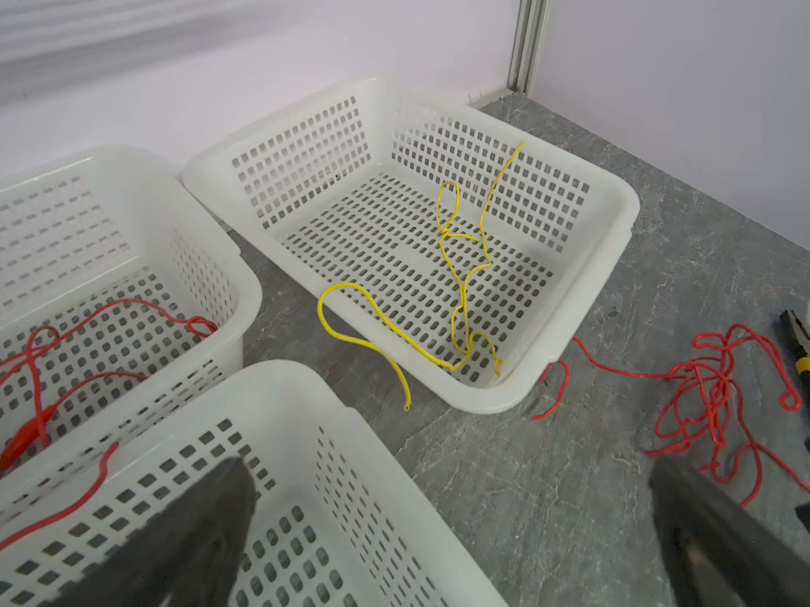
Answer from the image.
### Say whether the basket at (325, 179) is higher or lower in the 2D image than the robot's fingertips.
higher

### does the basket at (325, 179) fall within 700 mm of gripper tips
yes

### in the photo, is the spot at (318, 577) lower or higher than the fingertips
lower

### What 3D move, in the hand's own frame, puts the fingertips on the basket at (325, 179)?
132 mm left, then 53 mm down, then 402 mm forward

